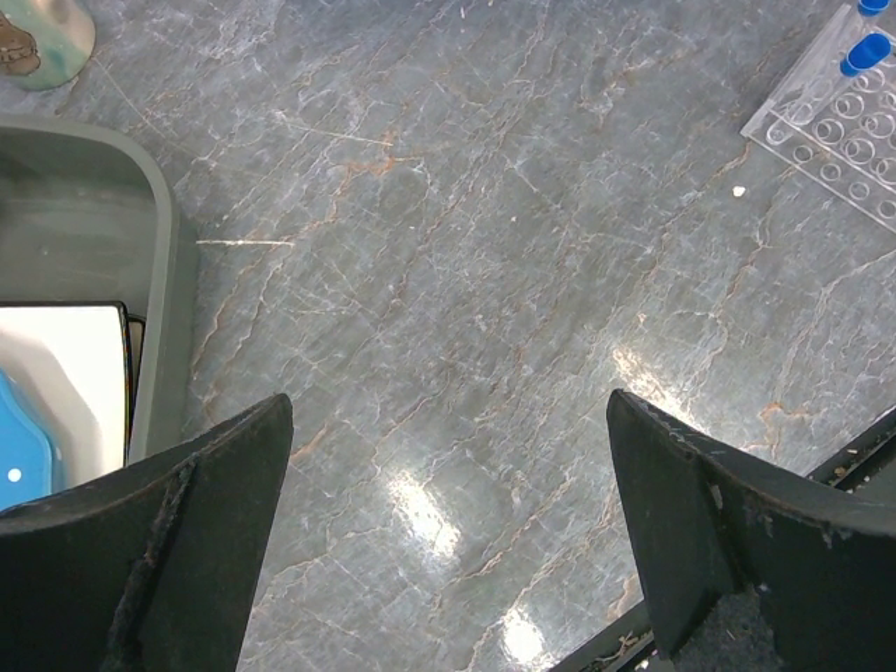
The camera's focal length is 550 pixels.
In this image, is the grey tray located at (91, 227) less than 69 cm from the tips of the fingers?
yes
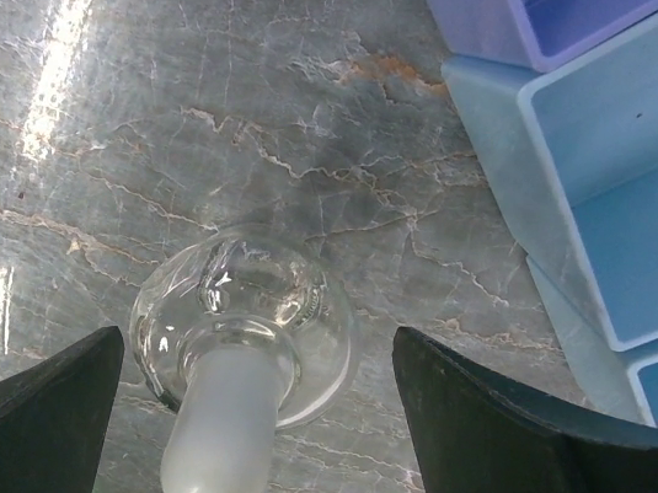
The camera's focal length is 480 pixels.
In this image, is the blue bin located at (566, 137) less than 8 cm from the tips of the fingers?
no
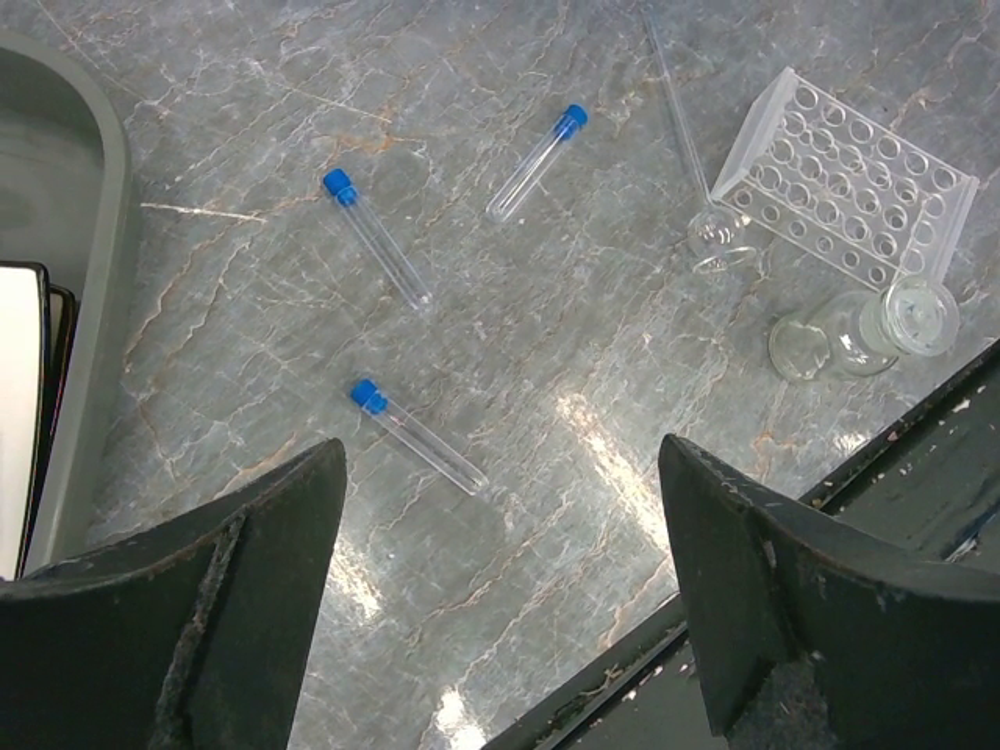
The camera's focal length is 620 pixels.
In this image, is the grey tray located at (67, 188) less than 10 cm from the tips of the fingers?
no
